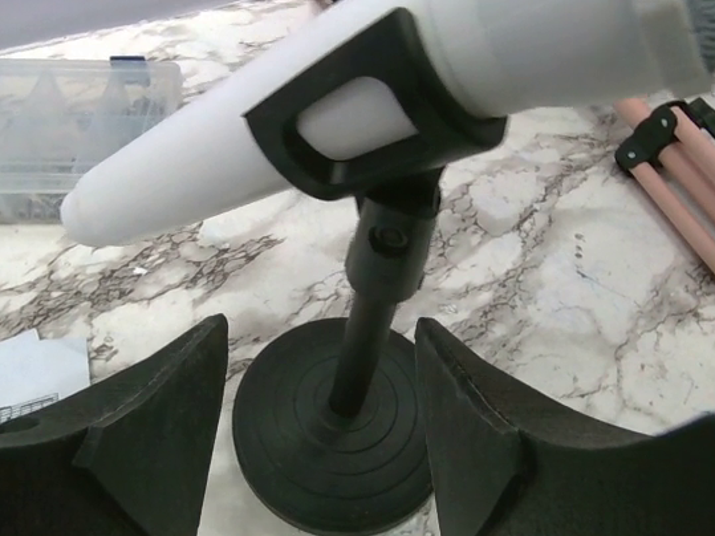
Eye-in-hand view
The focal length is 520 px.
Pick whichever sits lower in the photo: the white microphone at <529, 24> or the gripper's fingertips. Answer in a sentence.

In the photo, the gripper's fingertips appear lower than the white microphone at <529, 24>.

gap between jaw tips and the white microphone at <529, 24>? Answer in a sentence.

The straight-line distance between the gripper tips and the white microphone at <529, 24> is 9.7 centimetres.

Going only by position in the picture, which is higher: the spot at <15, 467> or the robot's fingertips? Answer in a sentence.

The robot's fingertips are higher in the picture.

